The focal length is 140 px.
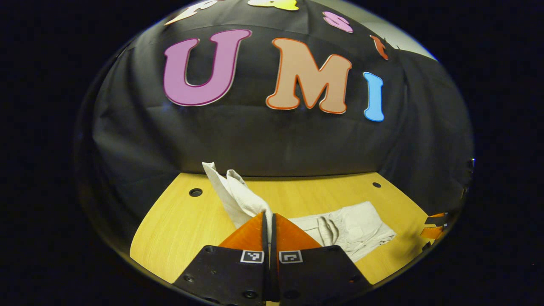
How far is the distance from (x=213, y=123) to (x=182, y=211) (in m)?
0.35

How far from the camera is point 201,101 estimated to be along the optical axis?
1.187 ft

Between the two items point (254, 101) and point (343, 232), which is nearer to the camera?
point (343, 232)

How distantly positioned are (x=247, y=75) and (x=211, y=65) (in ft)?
0.42

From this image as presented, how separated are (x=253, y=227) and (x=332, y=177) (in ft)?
2.06

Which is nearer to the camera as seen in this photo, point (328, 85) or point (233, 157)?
point (328, 85)

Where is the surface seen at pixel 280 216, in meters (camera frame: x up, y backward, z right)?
(-0.069, -0.125, 0.010)

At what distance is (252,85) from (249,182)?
428 mm

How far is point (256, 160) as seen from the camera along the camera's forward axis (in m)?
0.52

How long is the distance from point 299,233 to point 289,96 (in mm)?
421

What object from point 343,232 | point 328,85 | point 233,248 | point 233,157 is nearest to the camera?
point 233,248

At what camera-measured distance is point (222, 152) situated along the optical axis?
48.6 cm

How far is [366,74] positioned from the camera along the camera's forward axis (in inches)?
14.07

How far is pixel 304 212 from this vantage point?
1.304 ft

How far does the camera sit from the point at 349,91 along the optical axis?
1.314ft

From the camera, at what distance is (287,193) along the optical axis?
50.6 cm

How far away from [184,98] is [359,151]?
75.9 centimetres

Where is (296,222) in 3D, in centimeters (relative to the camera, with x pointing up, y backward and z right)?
(-21.3, -34.1, 7.2)

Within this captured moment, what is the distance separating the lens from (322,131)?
1.573ft

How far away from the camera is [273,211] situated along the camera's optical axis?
1.310ft

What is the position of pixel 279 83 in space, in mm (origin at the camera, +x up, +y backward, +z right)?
(257, -369, 26)

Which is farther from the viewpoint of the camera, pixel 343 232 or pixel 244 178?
pixel 244 178

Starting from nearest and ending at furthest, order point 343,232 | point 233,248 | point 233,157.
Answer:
point 233,248 → point 343,232 → point 233,157
